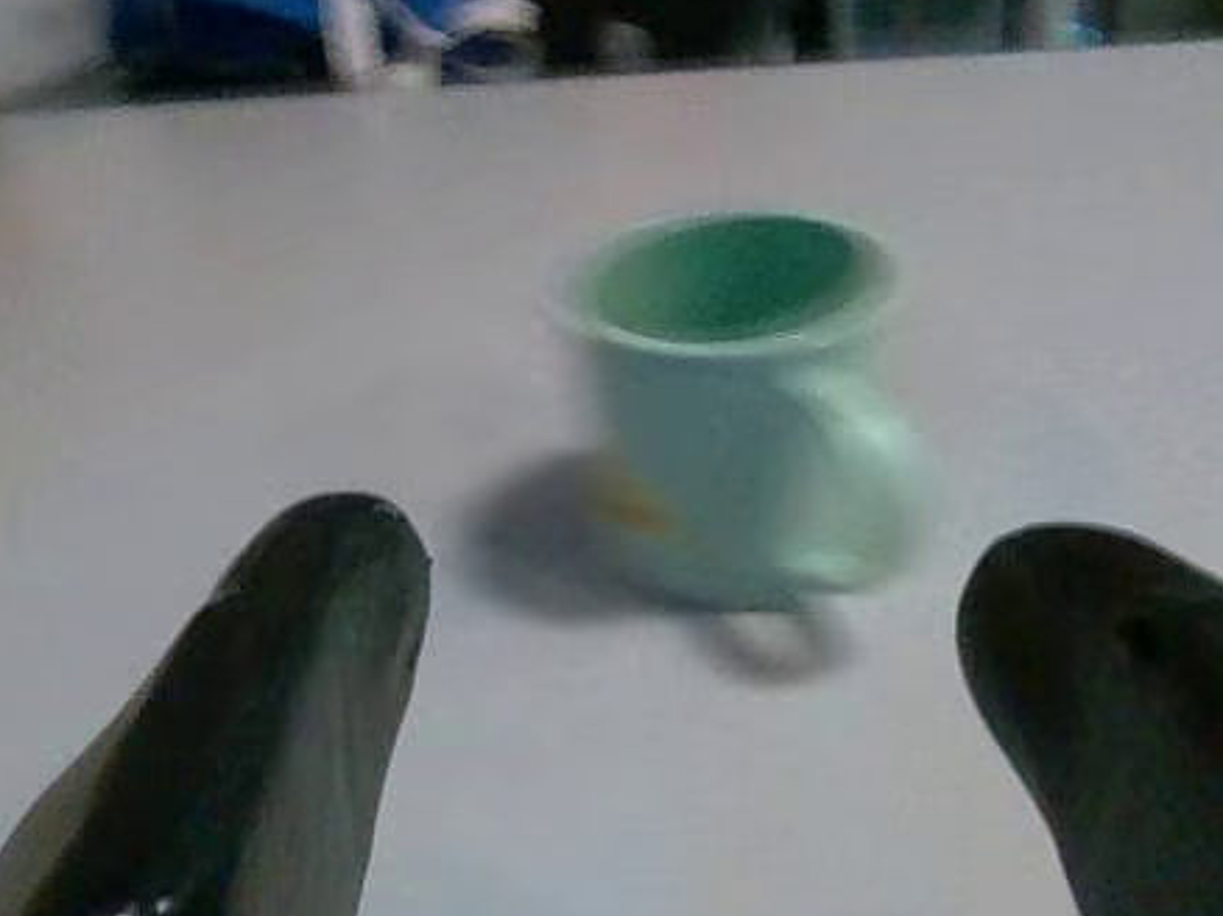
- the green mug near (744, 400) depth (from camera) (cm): 25.1
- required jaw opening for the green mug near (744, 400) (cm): 6.8
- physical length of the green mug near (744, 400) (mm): 107
